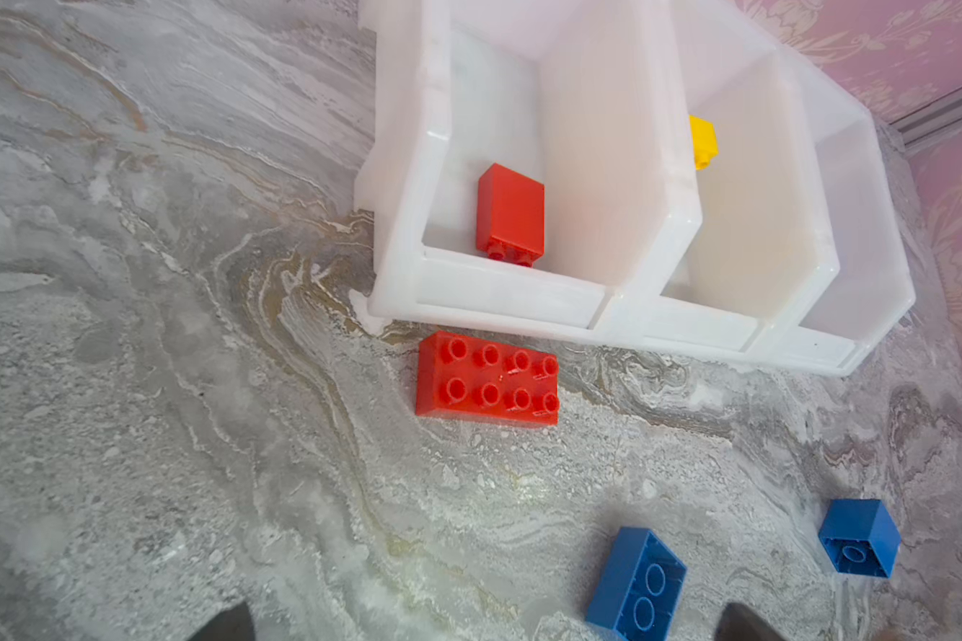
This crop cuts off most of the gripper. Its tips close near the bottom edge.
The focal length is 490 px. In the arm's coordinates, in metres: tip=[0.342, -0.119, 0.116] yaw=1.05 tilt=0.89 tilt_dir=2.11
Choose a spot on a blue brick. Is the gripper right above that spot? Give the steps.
Blue brick: pixel (631, 609)
Where the gripper would land: (333, 572)
Error right in the image ~ 0.130 m
Error up in the image ~ -0.021 m
Image right, in the arm's axes = (cos(yaw), sin(yaw)) = (cos(1.05), sin(1.05)) = (0.498, 0.867)
Image up, in the arm's axes = (-sin(yaw), cos(yaw)) = (-0.867, 0.498)
Move = error right * image right + error up * image up = 0.130 * (0.498, 0.867) + (-0.021) * (-0.867, 0.498) = (0.083, 0.102) m
Goal = tip + move = (0.342, -0.119) + (0.083, 0.102) = (0.425, -0.017) m
Distance to move = sqrt(0.083**2 + 0.102**2) = 0.132 m
Lined up (within 0.02 m)? 0.132 >= 0.02, so no
